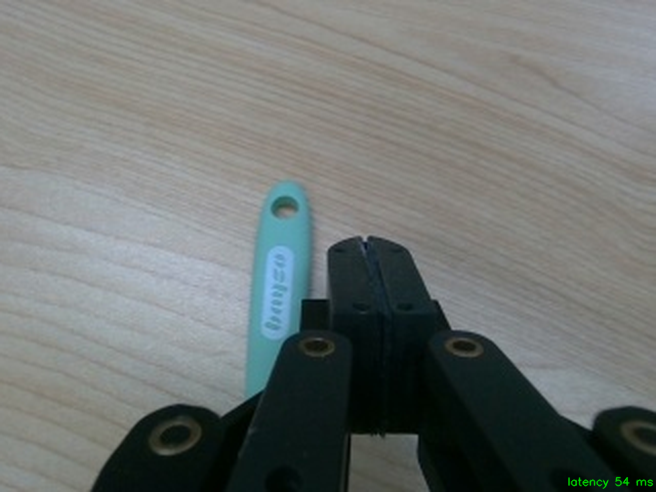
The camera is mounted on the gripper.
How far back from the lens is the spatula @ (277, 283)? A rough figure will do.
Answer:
11 cm
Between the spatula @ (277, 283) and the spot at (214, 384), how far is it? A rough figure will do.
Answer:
3 cm
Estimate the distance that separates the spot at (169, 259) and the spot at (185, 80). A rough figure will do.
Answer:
6 cm
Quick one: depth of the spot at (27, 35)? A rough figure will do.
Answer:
16 cm
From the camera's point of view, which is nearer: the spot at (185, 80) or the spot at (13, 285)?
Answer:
The spot at (13, 285)
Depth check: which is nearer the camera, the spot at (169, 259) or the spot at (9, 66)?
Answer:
The spot at (169, 259)
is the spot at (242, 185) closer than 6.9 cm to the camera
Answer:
No
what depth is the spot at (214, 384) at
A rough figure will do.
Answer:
11 cm
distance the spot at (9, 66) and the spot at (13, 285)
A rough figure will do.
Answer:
8 cm
